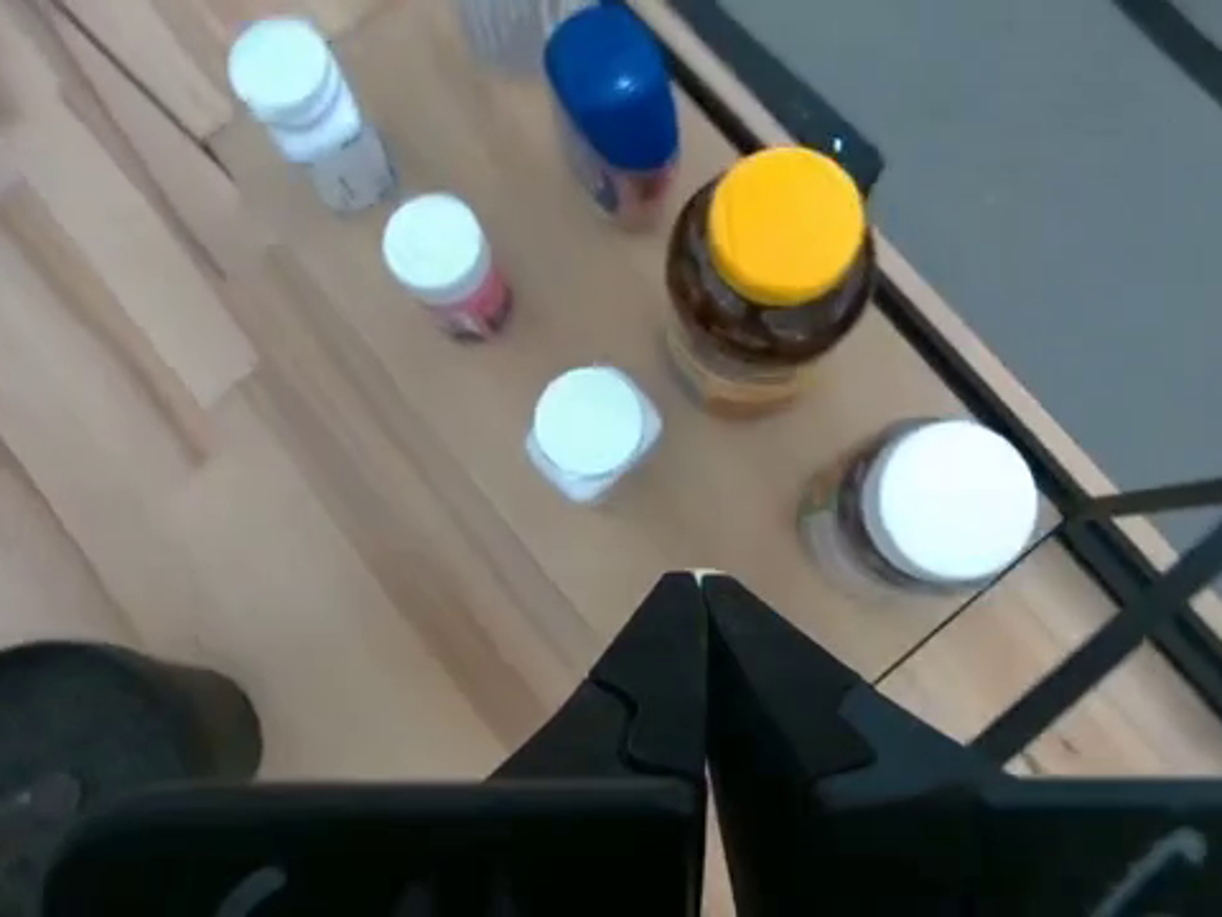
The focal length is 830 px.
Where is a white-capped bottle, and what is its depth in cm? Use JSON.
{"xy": [286, 75], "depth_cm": 32.2}
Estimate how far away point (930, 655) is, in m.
0.408
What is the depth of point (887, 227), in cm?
130.6
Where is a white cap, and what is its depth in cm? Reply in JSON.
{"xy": [948, 497], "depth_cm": 26.0}
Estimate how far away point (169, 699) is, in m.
0.334
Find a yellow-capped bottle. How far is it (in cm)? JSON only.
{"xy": [772, 266], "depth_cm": 25.3}
